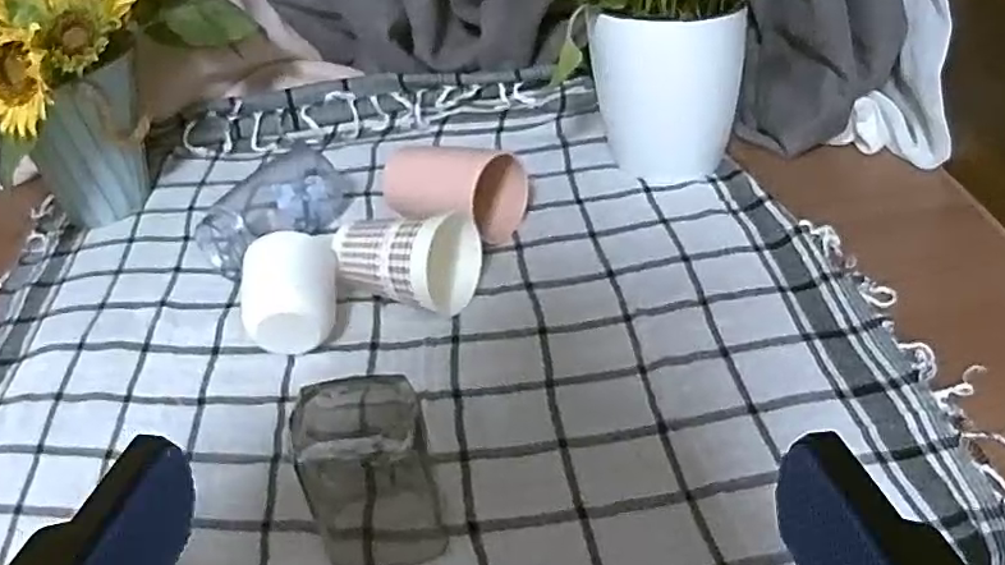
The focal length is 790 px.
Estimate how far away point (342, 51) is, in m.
0.85
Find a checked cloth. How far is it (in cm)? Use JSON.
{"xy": [602, 371], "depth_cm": 48.8}
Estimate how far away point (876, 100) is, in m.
0.68
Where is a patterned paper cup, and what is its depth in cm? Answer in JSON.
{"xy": [412, 258], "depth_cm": 52.1}
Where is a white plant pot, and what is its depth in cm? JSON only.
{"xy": [662, 102], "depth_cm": 63.0}
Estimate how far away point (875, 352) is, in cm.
46.5
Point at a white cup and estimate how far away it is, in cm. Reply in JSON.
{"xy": [287, 288], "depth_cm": 50.7}
